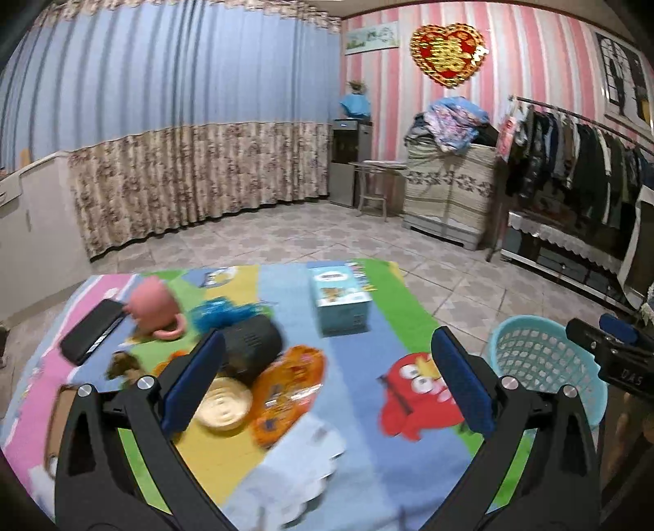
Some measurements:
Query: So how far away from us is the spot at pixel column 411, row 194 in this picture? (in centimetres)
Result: 210.6 cm.
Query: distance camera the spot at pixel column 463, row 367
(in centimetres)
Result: 7.4 cm.
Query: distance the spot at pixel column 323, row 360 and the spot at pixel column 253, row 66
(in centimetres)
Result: 272.4 cm.
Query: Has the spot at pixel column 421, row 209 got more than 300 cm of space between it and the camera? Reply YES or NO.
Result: NO.
